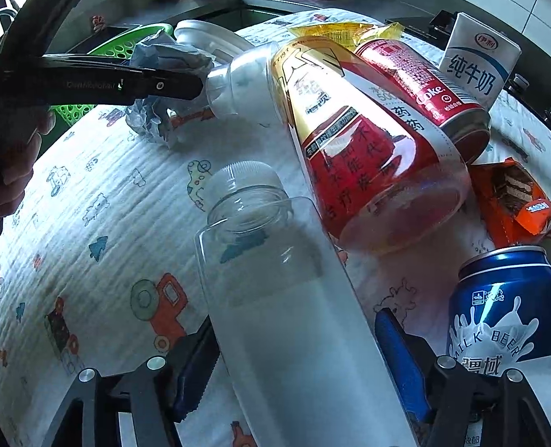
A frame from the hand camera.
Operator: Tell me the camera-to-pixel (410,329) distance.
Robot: ~11 cm.
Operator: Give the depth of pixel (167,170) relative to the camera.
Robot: ~17 cm.
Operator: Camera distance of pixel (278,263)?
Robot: ~10 cm.
